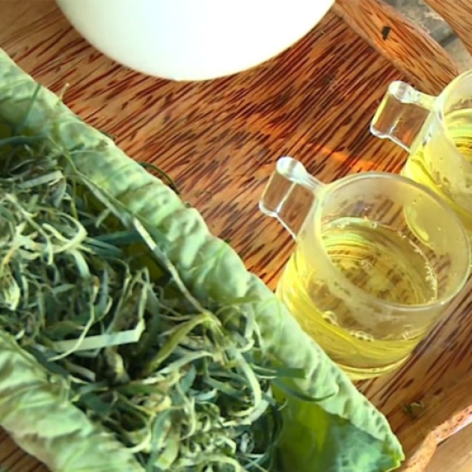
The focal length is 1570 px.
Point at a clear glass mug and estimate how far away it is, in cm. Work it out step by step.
Position in the image: (366, 263)
Edge pixels: (289, 157), (417, 343)
Apparent size = sqrt((417 - 289)^2 + (343 - 157)^2) = 226 px
Real size: about 7.1 cm
Depth = focal length * real size / apparent size = 1570 * 7.1 / 226 = 49.3 cm
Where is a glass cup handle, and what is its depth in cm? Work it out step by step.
Position in the image: (289, 194)
Edge pixels: (285, 228), (294, 159)
Apparent size = sqrt((294 - 285)^2 + (228 - 159)^2) = 70 px
Real size: about 2.2 cm
Depth = focal length * real size / apparent size = 1570 * 2.2 / 70 = 49.3 cm
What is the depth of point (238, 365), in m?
0.434
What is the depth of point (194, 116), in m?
0.534
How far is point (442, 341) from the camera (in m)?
0.514
